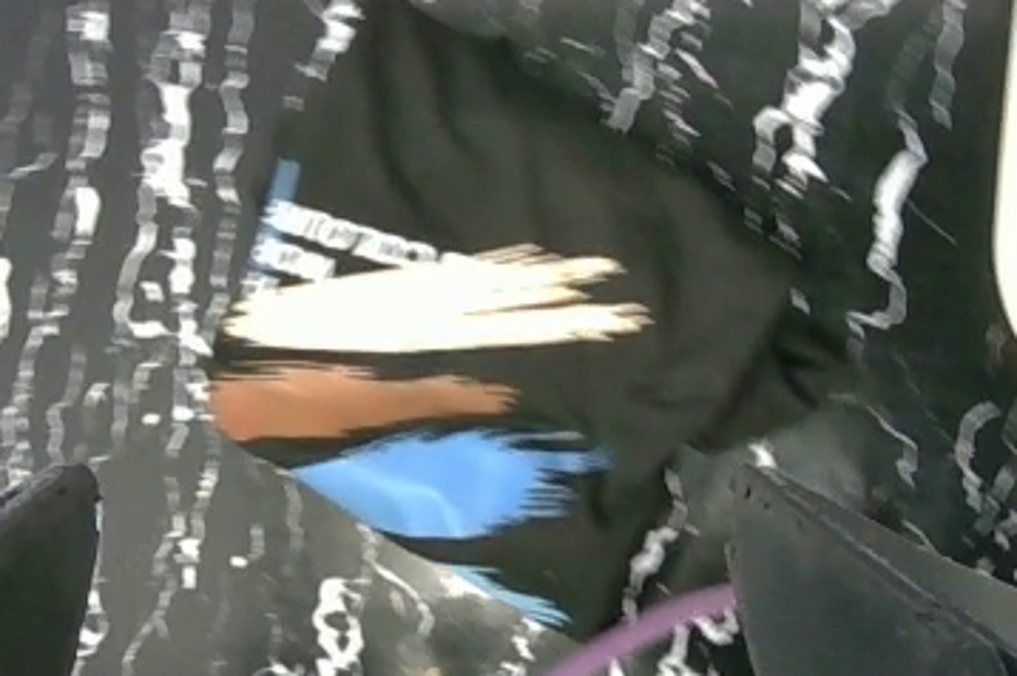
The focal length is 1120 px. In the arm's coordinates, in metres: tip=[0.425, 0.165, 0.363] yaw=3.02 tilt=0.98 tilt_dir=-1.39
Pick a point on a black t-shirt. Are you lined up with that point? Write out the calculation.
Black t-shirt: at (498, 311)
Spot straight below the gripper: (747, 419)
Offset right in the image ≈ -0.098 m
Offset up in the image ≈ 0.046 m
Image right, in the arm's axes = (cos(yaw), sin(yaw)) = (cos(3.02), sin(3.02)) = (-0.993, 0.121)
Image up, in the arm's axes = (-sin(yaw), cos(yaw)) = (-0.121, -0.993)
Move = offset right · image right + offset up · image up = -0.098 · (-0.993, 0.121) + 0.046 · (-0.121, -0.993) = (0.092, -0.058) m
Goal = tip + move = (0.425, 0.165) + (0.092, -0.058) = (0.517, 0.107) m
Length of the move = √(0.092² + (-0.058)²) = 0.109 m
Lined up (within 0.02 m)? 0.109 ≥ 0.02, so no
